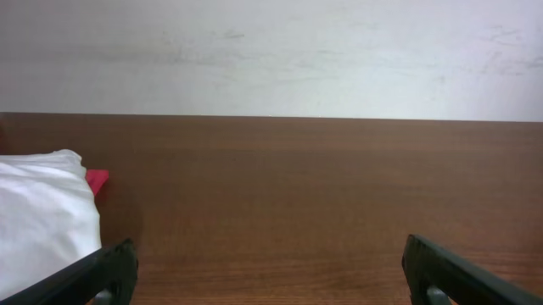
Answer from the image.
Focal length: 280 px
How far sideways must you move the gripper to be aligned with the pinched white cloth seen at (49, 217)?
Taken left-right from the claw, the pinched white cloth seen at (49, 217) is located 20.8 cm to the left.
How far is the pinched white cloth seen at (49, 217) beyond where the jaws currently end, along the gripper axis?
The forward offset of the pinched white cloth seen at (49, 217) from the gripper's fingertips along the gripper's pointing direction is 13.1 cm.
